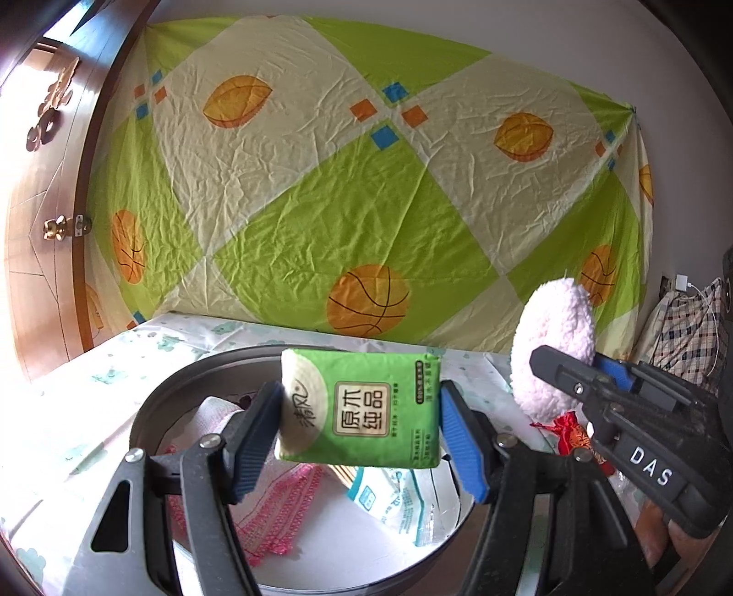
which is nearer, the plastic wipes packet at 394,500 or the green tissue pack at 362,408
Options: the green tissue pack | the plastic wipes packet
the green tissue pack
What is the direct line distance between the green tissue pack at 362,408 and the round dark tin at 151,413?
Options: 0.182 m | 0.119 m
0.182 m
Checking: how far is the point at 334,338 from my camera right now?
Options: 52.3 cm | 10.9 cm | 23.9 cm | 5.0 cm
52.3 cm
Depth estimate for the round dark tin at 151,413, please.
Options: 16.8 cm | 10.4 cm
16.8 cm
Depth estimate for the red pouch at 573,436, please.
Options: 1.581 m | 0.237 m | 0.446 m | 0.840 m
0.237 m
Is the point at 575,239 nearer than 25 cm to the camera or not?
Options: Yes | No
No
